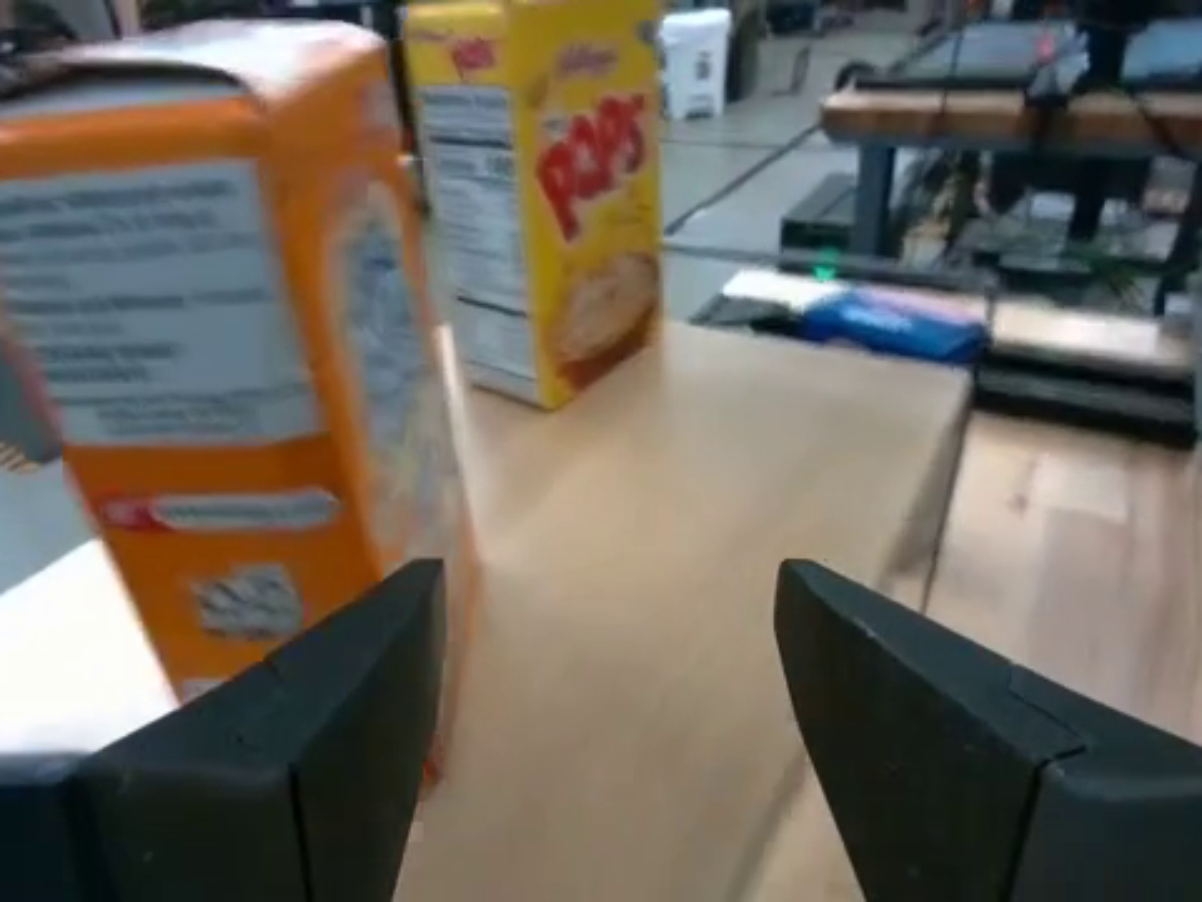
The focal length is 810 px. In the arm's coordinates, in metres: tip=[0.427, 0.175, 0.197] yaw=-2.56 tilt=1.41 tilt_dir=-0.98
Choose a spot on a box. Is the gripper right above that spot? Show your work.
Box: pixel (534, 73)
Spot straight below the gripper: (640, 860)
Offset right in the image ~ -0.007 m
Offset up in the image ~ 0.154 m
Image right, in the arm's axes = (cos(yaw), sin(yaw)) = (cos(-2.56), sin(-2.56)) = (-0.836, -0.549)
Image up, in the arm's axes = (-sin(yaw), cos(yaw)) = (0.549, -0.836)
Move = offset right * image right + offset up * image up = -0.007 * (-0.836, -0.549) + 0.154 * (0.549, -0.836) = (0.090, -0.125) m
Goal = tip + move = (0.427, 0.175) + (0.090, -0.125) = (0.517, 0.050) m
Distance to move = sqrt(0.090**2 + (-0.125)**2) = 0.154 m
Lined up (within 0.02 m)? 0.154 >= 0.02, so no
